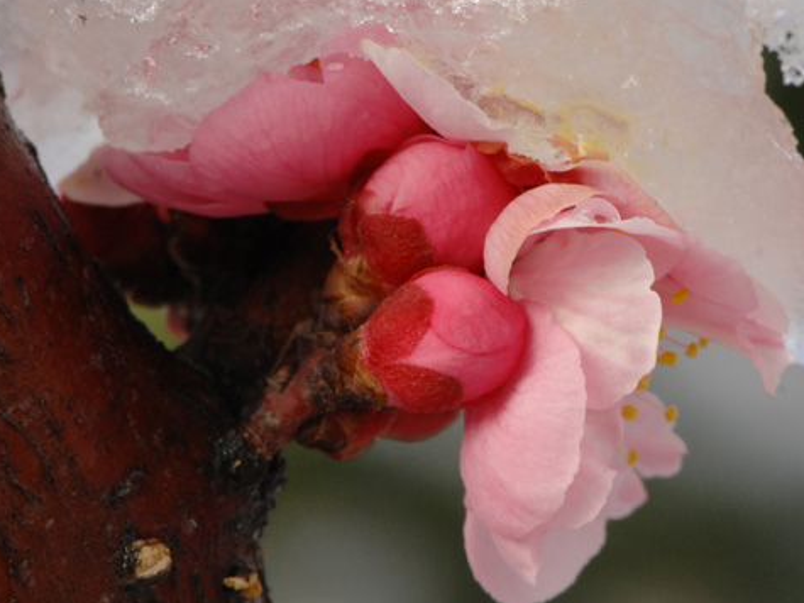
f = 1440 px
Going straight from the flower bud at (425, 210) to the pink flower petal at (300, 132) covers 0.9 cm.
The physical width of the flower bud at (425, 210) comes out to 0.8 cm.
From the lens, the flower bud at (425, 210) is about 8.5 cm away.
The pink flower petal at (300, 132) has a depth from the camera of 8.6 cm.
